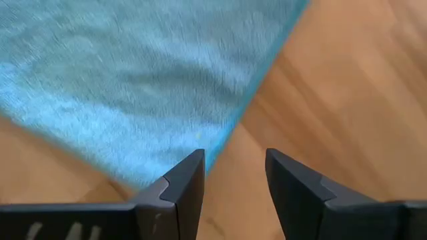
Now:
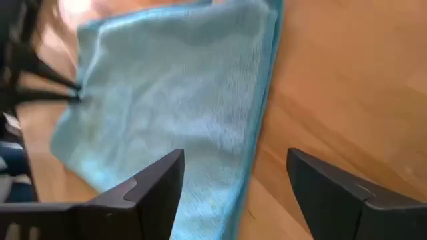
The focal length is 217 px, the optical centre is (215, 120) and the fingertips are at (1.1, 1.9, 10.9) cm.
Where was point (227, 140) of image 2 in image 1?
[230, 79]
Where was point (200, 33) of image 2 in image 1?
out of view
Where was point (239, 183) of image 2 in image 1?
[232, 125]
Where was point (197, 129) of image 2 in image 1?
[194, 55]
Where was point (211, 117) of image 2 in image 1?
[214, 48]
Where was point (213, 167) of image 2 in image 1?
[204, 102]
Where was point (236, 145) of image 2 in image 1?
[239, 87]
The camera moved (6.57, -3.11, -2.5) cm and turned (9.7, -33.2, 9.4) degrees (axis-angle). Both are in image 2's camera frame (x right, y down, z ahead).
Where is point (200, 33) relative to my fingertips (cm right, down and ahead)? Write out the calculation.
In image 1: out of view, so can't triangulate
Depth ≈ 17.6 cm
Right of the camera = (x − centre x) × depth ÷ focal length = (200 − 215) × 17.6 ÷ 217 = -1.2 cm
Down from the camera = (y − centre y) × depth ÷ focal length = (33 − 120) × 17.6 ÷ 217 = -7.1 cm
From the fingertips = (right, down, depth) − fingertips = (-1.2, -7.1, 17.6) − (1.1, 1.9, 10.9) = (-2.3, -9.0, 6.7) cm
Between the fingers? no
